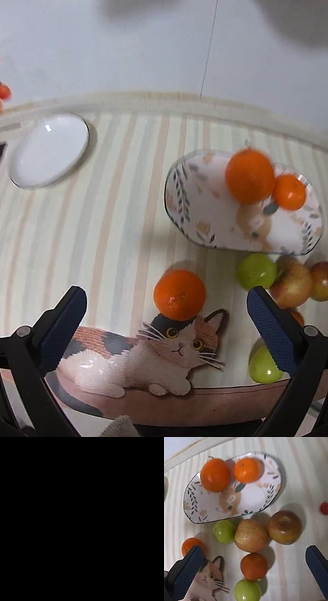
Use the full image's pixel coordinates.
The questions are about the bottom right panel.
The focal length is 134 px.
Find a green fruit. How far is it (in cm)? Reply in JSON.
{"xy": [224, 531], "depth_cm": 25.9}
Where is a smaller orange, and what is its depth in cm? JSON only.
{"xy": [246, 470], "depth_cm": 27.6}
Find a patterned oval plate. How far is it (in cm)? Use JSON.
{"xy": [265, 497], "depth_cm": 29.1}
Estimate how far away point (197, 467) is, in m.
0.407
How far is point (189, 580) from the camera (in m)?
0.077
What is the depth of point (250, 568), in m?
0.226
